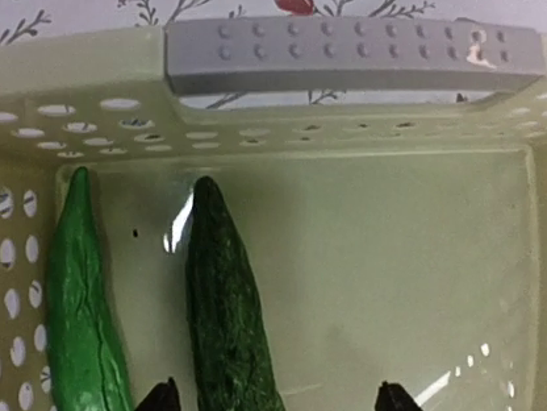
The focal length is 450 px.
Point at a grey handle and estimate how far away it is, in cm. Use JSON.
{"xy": [276, 54], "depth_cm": 7.8}
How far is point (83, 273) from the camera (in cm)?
13.1
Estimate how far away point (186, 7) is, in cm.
16.1
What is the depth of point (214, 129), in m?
0.12
